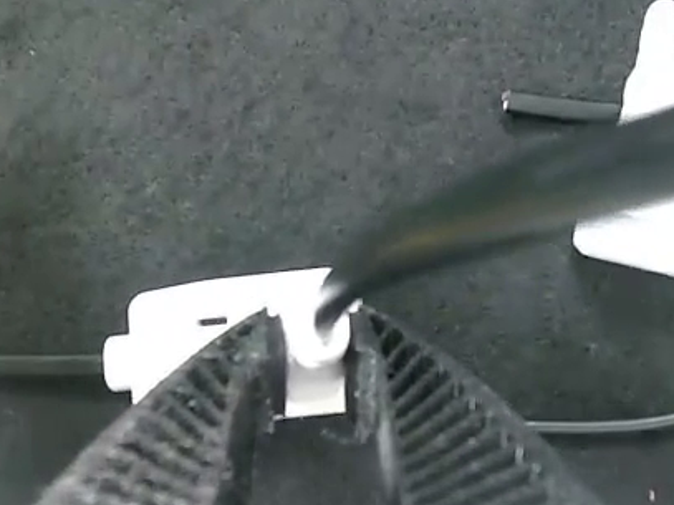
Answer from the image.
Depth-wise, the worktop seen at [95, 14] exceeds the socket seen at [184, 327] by 43 millimetres.
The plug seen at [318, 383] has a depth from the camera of 135 millimetres.
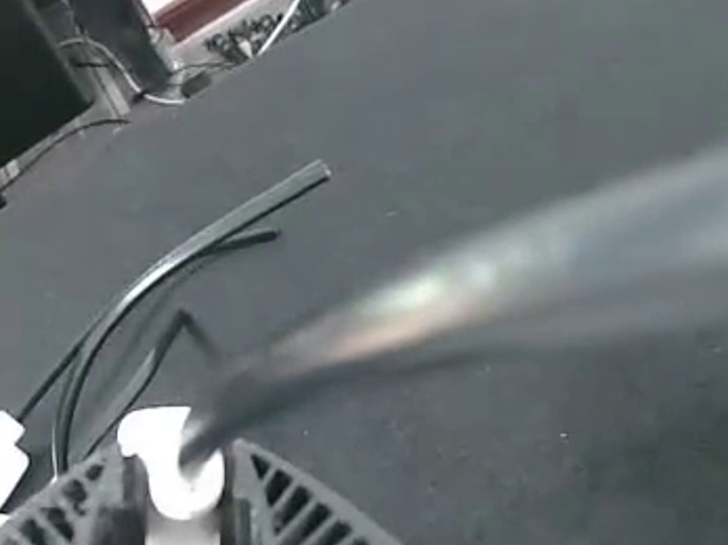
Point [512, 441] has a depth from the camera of 288 millimetres.
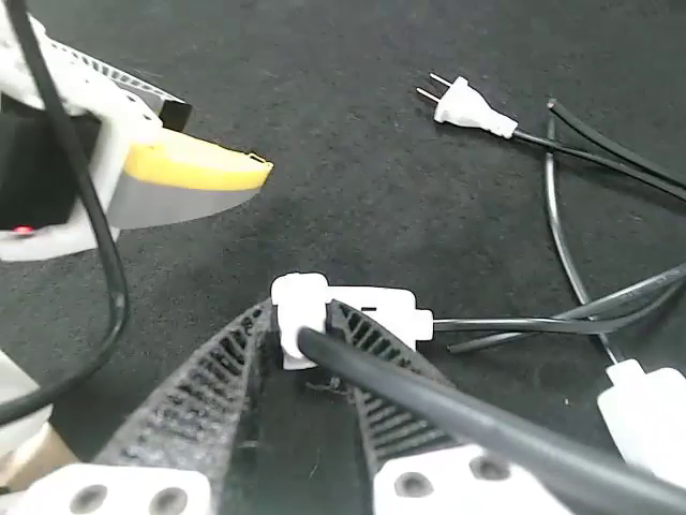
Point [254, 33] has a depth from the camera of 297 millimetres.
